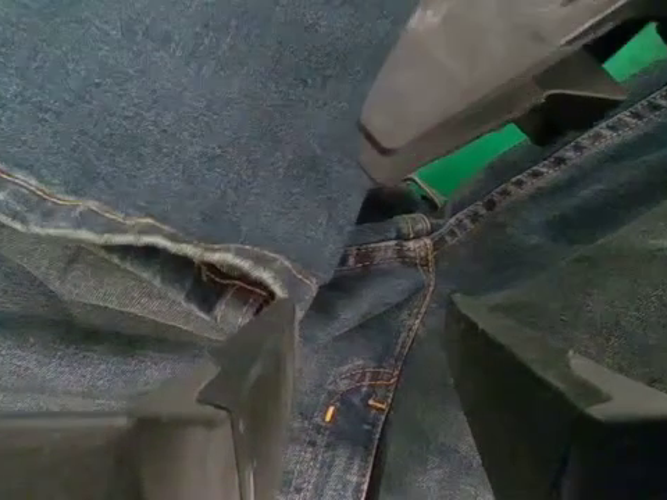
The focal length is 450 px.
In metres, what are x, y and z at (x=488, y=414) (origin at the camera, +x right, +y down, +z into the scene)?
(0.029, 0.031, 0.085)

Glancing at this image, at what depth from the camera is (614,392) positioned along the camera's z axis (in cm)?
6.2

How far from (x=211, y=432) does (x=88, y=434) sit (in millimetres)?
20

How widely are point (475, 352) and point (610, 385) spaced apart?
2.7 centimetres

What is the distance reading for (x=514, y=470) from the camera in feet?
0.251

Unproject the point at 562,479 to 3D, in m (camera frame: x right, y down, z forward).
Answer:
(0.032, 0.032, 0.064)

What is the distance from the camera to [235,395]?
6.2cm

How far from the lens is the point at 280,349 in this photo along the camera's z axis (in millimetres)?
82

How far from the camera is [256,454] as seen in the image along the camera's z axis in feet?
0.230

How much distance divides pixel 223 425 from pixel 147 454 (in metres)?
0.020

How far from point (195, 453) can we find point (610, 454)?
0.158 ft

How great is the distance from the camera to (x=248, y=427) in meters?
0.064

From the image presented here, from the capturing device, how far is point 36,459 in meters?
0.034

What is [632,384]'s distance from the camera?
0.213 feet

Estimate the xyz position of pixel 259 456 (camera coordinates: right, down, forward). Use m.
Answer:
(-0.012, 0.033, 0.071)

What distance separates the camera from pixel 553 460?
0.066 metres
